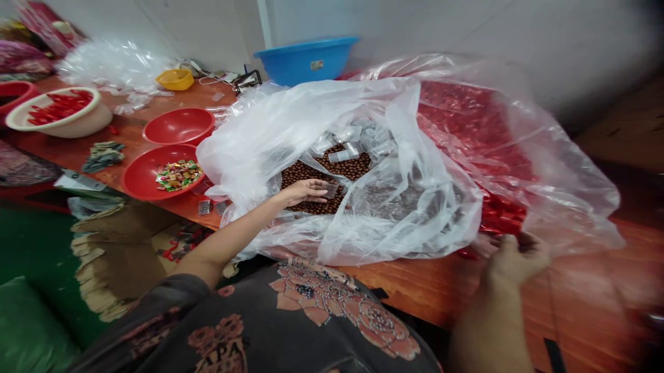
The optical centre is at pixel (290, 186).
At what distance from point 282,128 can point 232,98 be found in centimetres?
63.1

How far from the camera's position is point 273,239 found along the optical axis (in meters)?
0.373

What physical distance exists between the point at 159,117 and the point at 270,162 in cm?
54.9

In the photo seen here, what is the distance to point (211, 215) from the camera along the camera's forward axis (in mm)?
477

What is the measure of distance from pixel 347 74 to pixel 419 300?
0.873m

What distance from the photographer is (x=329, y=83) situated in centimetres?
32.7

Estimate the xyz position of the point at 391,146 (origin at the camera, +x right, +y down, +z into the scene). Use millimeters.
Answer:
(266, -139, 426)

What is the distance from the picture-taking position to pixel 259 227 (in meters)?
0.357

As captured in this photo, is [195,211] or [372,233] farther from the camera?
[195,211]

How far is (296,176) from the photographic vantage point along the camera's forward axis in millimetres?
486

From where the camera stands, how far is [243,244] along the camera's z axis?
1.083 feet

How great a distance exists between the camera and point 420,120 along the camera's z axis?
450 millimetres

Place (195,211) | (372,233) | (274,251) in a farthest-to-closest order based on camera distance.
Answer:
(195,211) > (274,251) > (372,233)

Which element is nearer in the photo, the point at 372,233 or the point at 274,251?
the point at 372,233

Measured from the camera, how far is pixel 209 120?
24.63 inches

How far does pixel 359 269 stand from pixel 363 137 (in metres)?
0.439

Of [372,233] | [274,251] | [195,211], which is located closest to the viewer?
[372,233]

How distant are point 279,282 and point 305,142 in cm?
35.3

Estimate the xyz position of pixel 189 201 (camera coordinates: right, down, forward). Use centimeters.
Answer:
(-31.4, 6.3, 50.7)

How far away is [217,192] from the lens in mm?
393

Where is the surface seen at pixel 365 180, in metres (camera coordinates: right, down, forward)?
(0.180, -0.020, 0.391)

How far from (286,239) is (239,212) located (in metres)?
0.140
